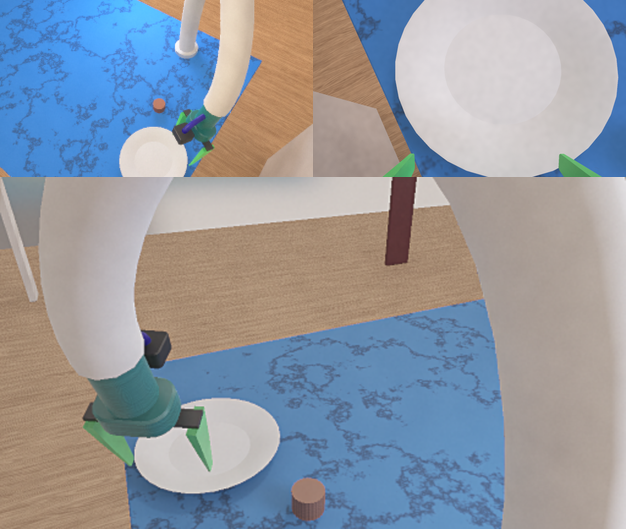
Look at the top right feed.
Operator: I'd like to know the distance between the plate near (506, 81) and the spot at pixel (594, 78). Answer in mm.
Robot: 80 mm
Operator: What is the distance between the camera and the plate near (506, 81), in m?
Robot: 0.196 m
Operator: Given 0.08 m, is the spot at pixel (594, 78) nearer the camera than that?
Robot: no
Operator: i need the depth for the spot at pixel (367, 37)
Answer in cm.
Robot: 21.6 cm
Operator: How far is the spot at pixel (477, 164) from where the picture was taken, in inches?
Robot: 6.5 in
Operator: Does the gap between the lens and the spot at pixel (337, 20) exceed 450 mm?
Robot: yes
